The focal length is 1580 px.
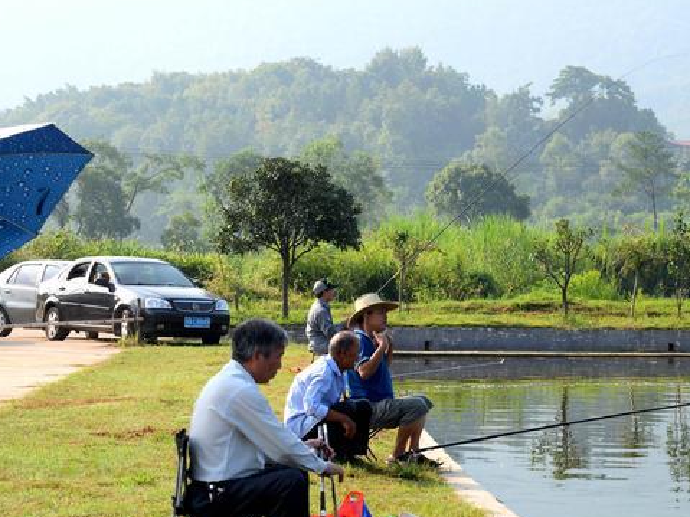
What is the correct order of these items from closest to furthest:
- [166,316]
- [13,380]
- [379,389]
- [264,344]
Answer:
[264,344]
[379,389]
[13,380]
[166,316]

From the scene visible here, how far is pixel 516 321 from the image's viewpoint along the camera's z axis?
32267 millimetres

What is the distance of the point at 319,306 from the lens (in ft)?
49.8

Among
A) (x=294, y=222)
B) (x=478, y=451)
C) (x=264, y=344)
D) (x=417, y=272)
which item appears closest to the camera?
(x=264, y=344)

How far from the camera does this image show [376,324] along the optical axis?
11553mm

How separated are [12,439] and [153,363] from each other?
362 inches

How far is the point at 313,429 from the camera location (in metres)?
9.72

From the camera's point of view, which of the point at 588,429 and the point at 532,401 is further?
the point at 532,401

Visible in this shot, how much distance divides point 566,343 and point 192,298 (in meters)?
8.34

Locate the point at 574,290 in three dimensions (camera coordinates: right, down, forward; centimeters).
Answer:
(584, 81, 4035)

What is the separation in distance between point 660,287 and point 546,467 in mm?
30607

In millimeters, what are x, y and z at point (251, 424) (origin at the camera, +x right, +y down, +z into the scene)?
(-396, 701, 6688)

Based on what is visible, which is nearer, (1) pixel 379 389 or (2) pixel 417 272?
(1) pixel 379 389

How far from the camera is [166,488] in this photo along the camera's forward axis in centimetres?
970

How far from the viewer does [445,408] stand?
1784 cm

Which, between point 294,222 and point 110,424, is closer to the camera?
point 110,424

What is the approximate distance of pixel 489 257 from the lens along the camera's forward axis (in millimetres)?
44203

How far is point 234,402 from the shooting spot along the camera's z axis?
6.64m

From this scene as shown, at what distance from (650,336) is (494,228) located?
1557 centimetres

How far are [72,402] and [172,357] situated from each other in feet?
23.0

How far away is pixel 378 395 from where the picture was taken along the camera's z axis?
452 inches

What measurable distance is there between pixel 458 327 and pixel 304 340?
3.10 metres

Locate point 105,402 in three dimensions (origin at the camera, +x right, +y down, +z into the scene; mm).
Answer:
(-2349, 1415, 15507)
